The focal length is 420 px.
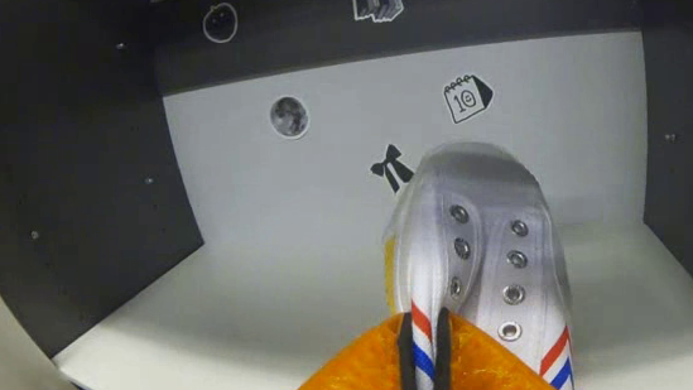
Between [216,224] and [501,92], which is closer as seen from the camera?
[501,92]

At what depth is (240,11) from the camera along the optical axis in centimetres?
34.1

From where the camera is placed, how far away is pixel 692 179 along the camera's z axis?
206 millimetres

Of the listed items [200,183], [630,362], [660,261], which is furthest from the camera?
[200,183]

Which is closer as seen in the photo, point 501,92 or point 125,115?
point 501,92

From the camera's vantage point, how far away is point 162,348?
286 millimetres

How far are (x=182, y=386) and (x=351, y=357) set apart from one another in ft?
0.662

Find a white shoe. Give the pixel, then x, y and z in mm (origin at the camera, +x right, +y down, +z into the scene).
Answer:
(479,249), at (52, 26, 154)

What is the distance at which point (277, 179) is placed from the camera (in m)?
0.405

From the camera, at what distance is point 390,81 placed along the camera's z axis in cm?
32.9

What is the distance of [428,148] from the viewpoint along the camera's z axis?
0.345 metres

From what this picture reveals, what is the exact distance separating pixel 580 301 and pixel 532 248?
15.0 centimetres

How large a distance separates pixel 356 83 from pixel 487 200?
213 mm

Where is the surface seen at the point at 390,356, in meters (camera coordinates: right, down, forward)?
(0.011, 0.056, 0.113)

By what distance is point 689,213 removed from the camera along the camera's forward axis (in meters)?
0.215

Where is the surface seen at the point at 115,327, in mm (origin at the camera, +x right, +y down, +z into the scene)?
(-222, 146, 316)

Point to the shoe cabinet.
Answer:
[43, 96]

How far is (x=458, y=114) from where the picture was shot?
32.4cm

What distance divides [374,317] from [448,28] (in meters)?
0.269
